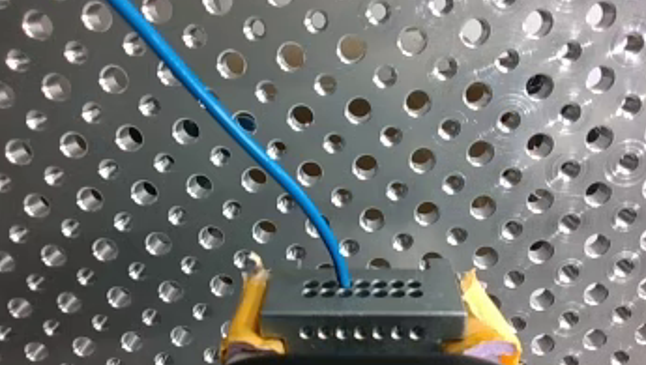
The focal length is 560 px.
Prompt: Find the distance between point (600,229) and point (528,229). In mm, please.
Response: about 26 mm

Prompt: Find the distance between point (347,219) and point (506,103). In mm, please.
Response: about 68 mm

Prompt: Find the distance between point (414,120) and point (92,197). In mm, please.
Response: about 122 mm

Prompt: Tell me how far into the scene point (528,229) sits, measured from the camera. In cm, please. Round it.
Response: about 20 cm

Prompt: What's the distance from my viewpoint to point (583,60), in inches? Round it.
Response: about 7 in

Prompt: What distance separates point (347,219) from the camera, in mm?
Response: about 205 mm

